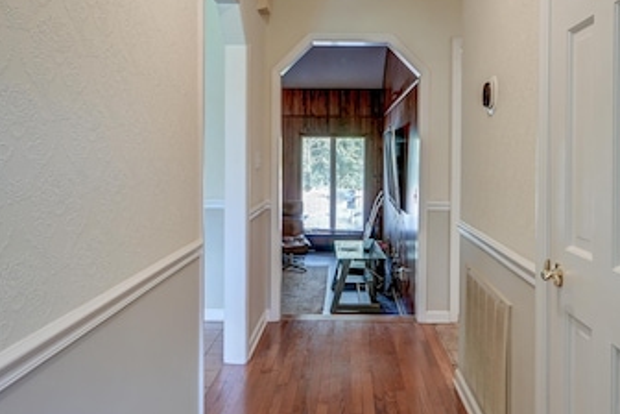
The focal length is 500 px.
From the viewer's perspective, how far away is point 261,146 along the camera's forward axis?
364 centimetres

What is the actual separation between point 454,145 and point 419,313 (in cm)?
130

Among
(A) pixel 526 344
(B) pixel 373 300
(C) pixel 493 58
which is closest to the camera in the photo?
(A) pixel 526 344

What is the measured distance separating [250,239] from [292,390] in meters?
0.95

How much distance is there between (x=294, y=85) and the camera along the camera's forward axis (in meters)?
8.06

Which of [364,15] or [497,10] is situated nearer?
[497,10]

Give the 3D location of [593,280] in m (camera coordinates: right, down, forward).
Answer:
(0.73, 0.18, 1.27)

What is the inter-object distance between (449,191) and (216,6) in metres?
2.11

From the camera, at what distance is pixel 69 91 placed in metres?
1.15

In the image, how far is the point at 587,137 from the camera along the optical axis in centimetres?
127

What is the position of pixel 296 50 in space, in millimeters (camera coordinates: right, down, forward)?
(-95, -1176, 3696)

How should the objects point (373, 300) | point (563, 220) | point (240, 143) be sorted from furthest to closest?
point (373, 300) > point (240, 143) > point (563, 220)

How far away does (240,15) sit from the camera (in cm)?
290

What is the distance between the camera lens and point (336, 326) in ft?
12.6

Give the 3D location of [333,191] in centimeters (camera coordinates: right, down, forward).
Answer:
(41, -29, 845)

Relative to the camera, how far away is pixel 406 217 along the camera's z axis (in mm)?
4441

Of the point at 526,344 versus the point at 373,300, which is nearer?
the point at 526,344

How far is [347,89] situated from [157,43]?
6.69 metres

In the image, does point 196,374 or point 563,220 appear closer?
point 563,220

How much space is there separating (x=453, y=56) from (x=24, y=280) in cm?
336

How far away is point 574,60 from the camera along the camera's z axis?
52.4 inches

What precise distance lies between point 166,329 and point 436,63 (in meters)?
2.80

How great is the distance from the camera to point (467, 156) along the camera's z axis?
2622mm
